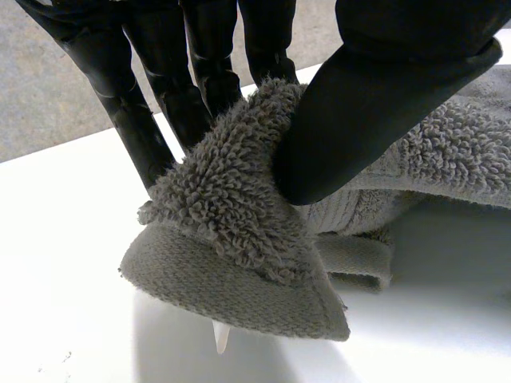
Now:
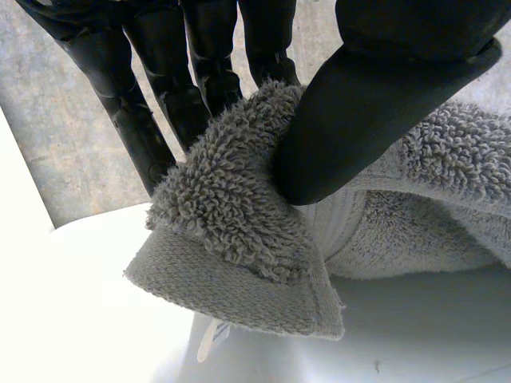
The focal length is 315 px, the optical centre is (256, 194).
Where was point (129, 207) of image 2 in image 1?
[16, 159]
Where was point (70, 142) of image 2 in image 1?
out of view
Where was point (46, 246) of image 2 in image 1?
out of view
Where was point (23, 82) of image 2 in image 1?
out of view
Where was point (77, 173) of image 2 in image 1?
out of view
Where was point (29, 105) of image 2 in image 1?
out of view
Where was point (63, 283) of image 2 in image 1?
out of view
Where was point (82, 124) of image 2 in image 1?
out of view
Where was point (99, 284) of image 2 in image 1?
out of view
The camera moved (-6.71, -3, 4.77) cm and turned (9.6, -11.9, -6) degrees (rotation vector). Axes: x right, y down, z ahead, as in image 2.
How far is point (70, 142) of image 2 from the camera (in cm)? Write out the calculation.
In image 1: out of view, so can't triangulate
Depth by eye ≈ 60.4 cm
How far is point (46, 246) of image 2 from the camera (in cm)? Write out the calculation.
In image 1: out of view, so can't triangulate
Depth by eye ≈ 54.9 cm
